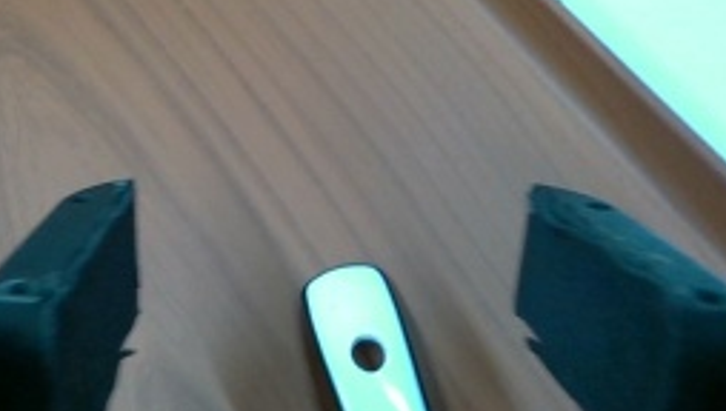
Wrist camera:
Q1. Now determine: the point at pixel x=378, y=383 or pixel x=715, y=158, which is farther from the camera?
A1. pixel x=715, y=158

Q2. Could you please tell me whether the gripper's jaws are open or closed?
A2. They are open.

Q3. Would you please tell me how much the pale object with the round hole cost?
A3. I'm sorry, but the photo can't show what it cost.

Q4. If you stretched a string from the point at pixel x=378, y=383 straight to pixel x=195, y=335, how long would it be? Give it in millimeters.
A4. about 39 millimetres

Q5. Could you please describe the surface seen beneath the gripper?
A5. It is a brown surface with a wood-grain pattern.

